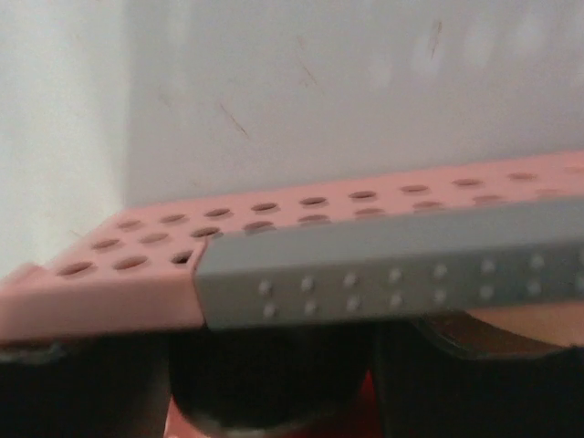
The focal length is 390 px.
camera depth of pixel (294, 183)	14.2 centimetres.
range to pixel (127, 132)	13.6 centimetres.
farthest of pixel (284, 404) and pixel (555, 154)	Pixel (555, 154).
